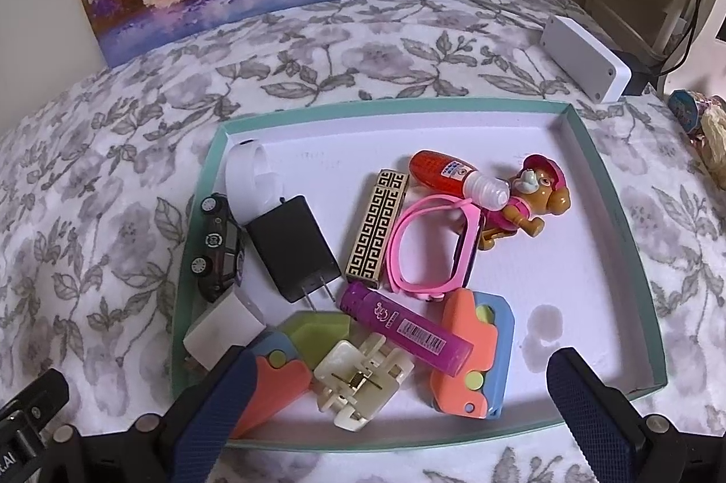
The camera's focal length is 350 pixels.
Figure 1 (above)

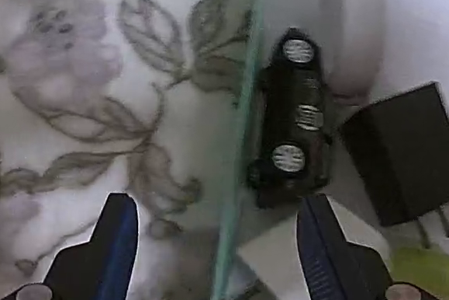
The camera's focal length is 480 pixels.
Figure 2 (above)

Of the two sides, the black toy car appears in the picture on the right.
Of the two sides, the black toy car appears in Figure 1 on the left.
